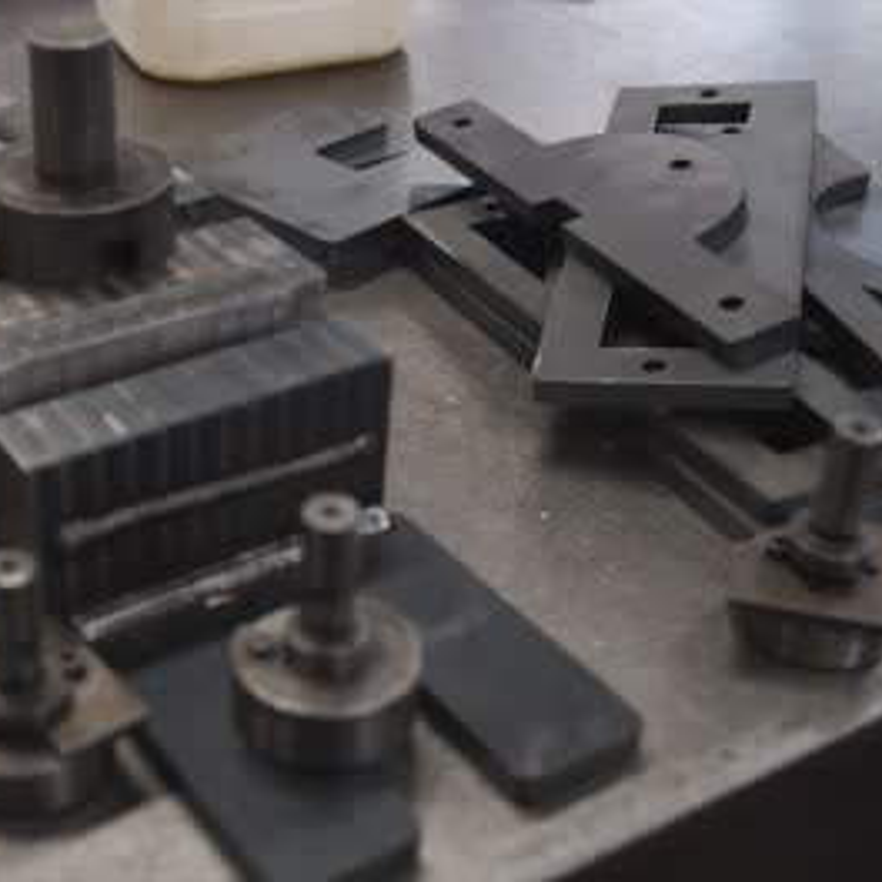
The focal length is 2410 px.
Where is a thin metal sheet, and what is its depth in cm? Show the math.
Pixel: (633, 222)
Opposite edges: (446, 108), (796, 322)
Apparent span = √((796 - 446)² + (322 - 108)²) = 410 px
Actual span ≈ 15.5 cm
Distance = focal length · actual span / apparent span = 2410 · 15.5 / 410 = 91.1 cm
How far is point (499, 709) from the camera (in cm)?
72.8
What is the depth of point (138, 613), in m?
0.751
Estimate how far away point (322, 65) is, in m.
1.177
